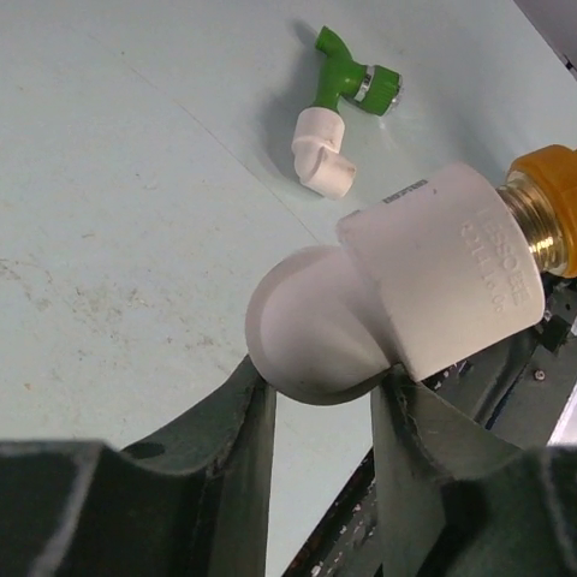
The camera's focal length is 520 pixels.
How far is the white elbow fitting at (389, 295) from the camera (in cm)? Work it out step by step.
Real span ≈ 5.9 cm
Endpoints: (254, 364), (519, 230)
Apparent span = √((519 - 254)² + (364 - 230)²) = 297 px
Depth = focal length · real span / apparent span = 520 · 5.9 / 297 = 10.3 cm
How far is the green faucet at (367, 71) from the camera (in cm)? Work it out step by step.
Real span ≈ 6.5 cm
Endpoints: (323, 68), (399, 74)
Apparent span = √((399 - 323)² + (74 - 68)²) = 76 px
Depth = focal length · real span / apparent span = 520 · 6.5 / 76 = 44.5 cm
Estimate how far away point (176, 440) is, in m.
0.079
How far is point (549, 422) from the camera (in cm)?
46.2
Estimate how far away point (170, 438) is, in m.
0.081
